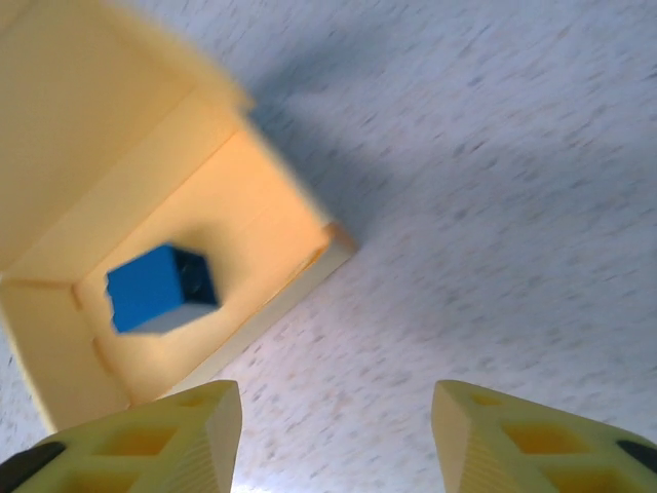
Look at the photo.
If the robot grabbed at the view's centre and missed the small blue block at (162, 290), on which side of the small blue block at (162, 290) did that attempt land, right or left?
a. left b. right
b.
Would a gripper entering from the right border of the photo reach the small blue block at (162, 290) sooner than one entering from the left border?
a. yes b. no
b.
